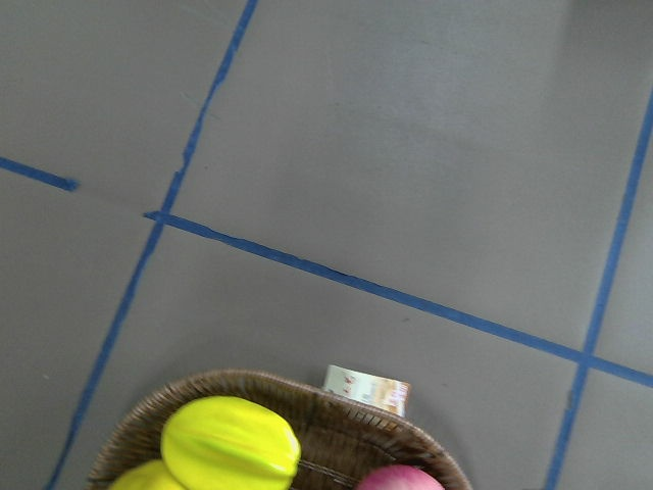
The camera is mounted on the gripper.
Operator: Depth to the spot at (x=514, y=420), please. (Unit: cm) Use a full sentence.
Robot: From the lens, the spot at (x=514, y=420) is about 41cm away.
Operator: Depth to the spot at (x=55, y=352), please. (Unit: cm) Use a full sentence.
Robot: From the lens, the spot at (x=55, y=352) is about 42cm away.
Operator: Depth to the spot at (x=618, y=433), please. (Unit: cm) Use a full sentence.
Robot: From the lens, the spot at (x=618, y=433) is about 41cm away.
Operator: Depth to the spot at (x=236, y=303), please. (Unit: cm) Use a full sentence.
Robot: From the lens, the spot at (x=236, y=303) is about 43cm away.
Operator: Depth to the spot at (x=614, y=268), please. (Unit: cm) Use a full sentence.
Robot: From the lens, the spot at (x=614, y=268) is about 43cm away.
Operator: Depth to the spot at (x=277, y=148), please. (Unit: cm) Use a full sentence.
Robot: From the lens, the spot at (x=277, y=148) is about 45cm away.
